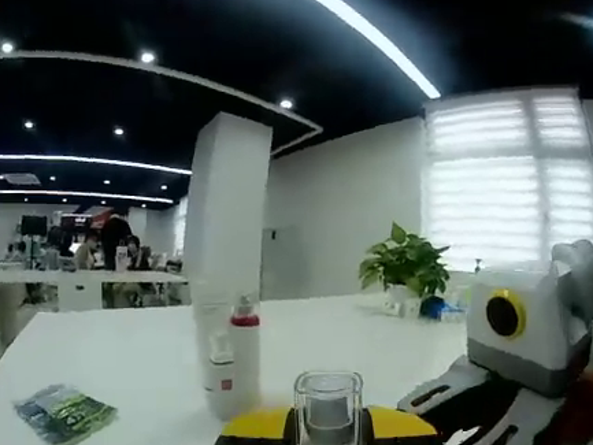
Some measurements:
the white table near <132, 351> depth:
48.9 centimeters
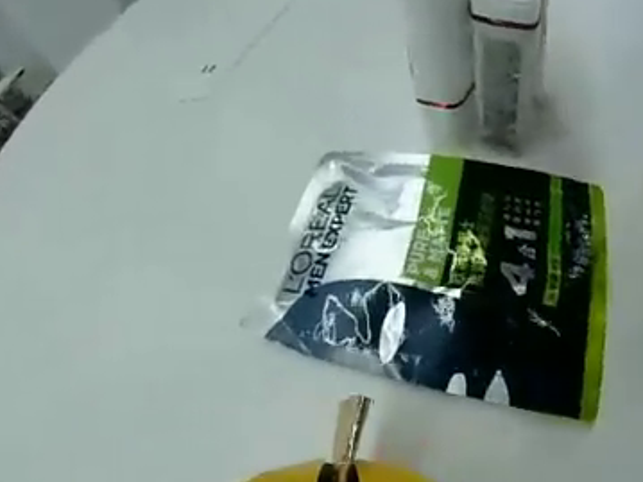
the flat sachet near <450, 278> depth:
14.9 centimeters
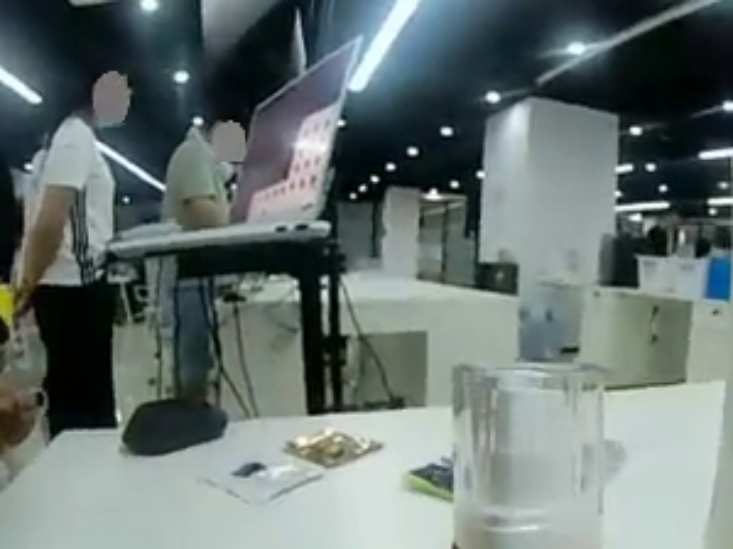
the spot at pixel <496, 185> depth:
486.5 centimeters
